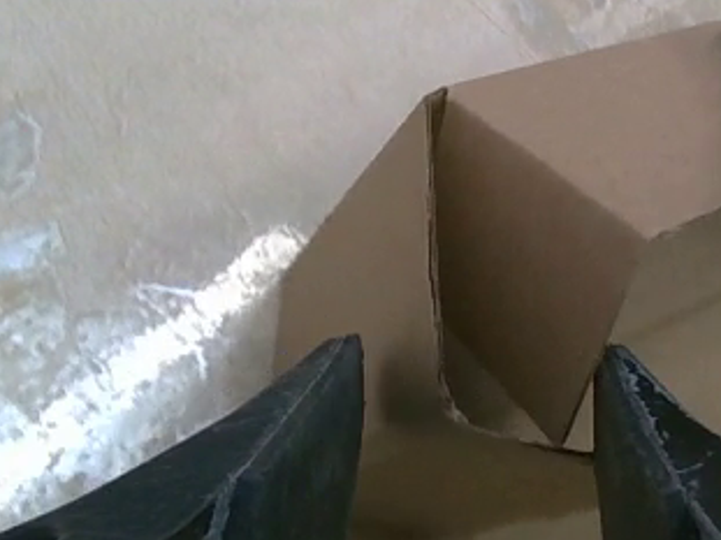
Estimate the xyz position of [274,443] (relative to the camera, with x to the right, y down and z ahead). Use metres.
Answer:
(-0.009, 0.019, 0.103)

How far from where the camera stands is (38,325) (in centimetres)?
20.6

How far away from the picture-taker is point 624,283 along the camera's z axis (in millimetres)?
122

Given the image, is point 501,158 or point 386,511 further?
point 386,511

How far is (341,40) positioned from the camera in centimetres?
25.8

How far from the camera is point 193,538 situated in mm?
78

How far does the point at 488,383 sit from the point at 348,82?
0.123 m

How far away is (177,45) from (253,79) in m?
0.021

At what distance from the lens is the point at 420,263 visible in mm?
148

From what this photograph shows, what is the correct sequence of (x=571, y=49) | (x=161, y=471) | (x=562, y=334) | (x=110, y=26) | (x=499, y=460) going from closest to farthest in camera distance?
1. (x=161, y=471)
2. (x=562, y=334)
3. (x=499, y=460)
4. (x=110, y=26)
5. (x=571, y=49)

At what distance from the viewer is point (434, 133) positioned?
15.2cm

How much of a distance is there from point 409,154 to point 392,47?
0.118m

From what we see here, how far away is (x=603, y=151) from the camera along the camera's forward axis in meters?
0.135

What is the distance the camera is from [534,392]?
14.6 centimetres

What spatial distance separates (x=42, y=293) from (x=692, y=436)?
0.498 ft

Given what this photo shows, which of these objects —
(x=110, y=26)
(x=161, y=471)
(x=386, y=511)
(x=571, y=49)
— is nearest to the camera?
(x=161, y=471)

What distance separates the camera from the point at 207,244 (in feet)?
0.736

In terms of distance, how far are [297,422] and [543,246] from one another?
0.048 metres

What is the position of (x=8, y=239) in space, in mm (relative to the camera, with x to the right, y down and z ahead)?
(-74, -7, 210)

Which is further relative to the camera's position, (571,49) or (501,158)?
(571,49)

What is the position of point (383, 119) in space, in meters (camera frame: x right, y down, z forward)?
(0.007, -0.042, 0.254)

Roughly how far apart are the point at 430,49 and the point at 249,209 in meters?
0.079

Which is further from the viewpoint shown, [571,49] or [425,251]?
[571,49]
